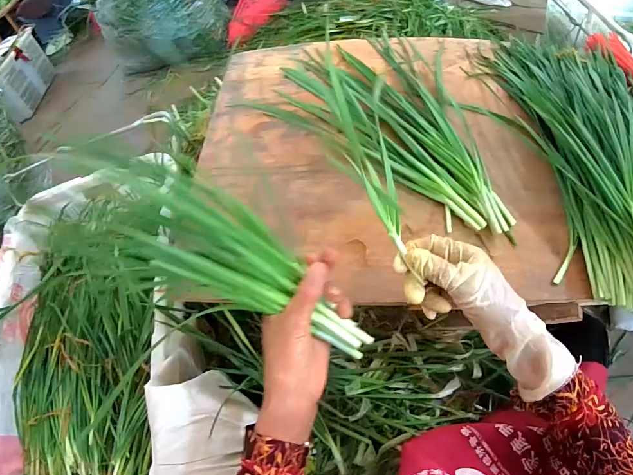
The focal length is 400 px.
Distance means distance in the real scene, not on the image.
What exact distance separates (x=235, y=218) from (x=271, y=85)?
342 mm

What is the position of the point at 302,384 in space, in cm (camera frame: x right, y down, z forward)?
(-1.1, 11.7, 30.1)

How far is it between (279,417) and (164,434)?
0.198 m

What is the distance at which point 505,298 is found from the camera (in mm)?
285

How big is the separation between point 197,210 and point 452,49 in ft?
1.629

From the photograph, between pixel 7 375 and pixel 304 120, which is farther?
pixel 7 375

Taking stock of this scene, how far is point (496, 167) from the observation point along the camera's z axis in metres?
0.456

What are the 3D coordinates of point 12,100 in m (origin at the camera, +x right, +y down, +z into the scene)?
(-1.458, -0.690, 1.405)

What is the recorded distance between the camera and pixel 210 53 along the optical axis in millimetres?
1450

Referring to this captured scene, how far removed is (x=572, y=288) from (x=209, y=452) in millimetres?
443

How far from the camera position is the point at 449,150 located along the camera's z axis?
45.6cm

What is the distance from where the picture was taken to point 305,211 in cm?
46.7

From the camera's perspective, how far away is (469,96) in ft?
1.691

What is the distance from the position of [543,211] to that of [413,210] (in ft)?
0.533

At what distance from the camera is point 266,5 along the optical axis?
1.454 metres

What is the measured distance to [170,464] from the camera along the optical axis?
0.377m

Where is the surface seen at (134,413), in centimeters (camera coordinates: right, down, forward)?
(-27.8, 26.6, 51.3)

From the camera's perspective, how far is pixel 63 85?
1792mm

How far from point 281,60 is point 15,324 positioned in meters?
0.775
